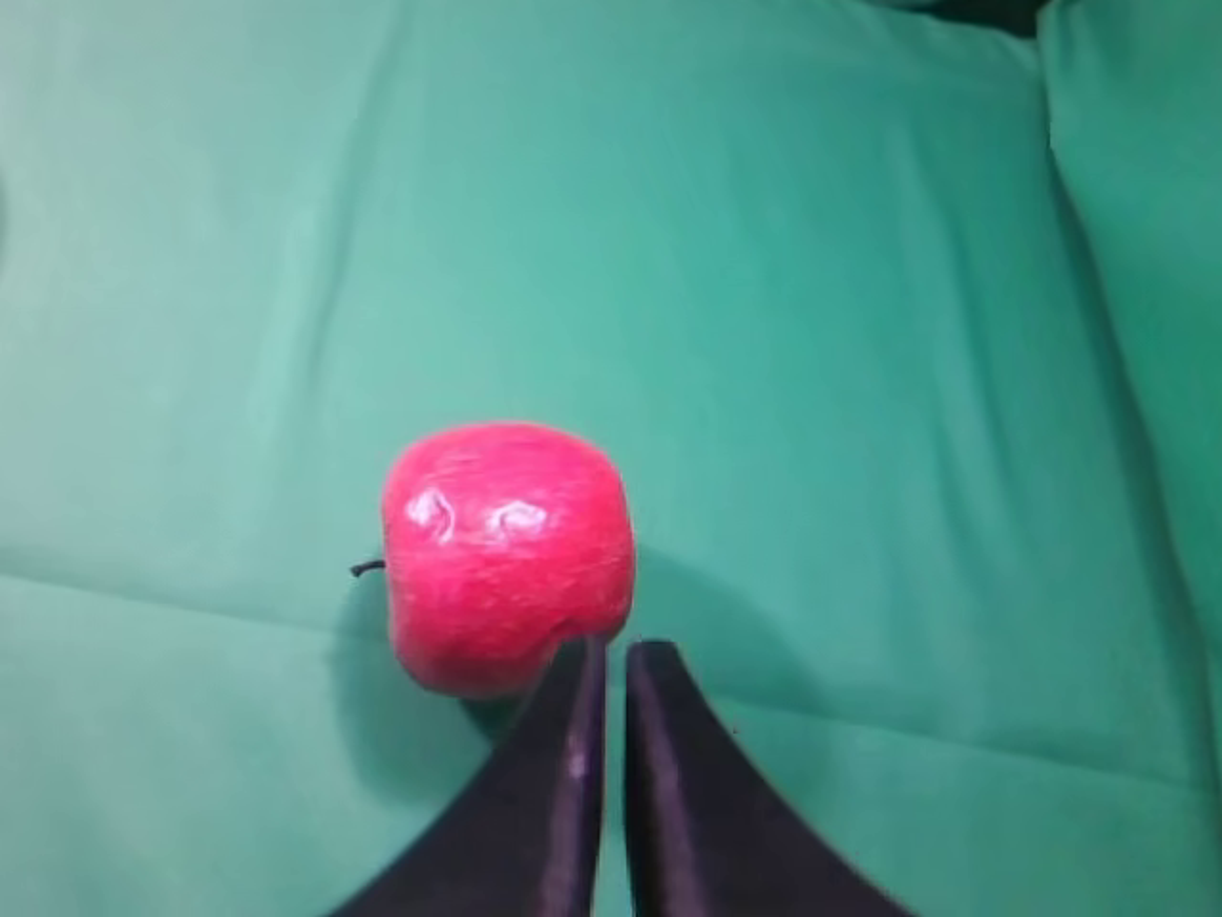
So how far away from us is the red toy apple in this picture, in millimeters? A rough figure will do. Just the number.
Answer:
240
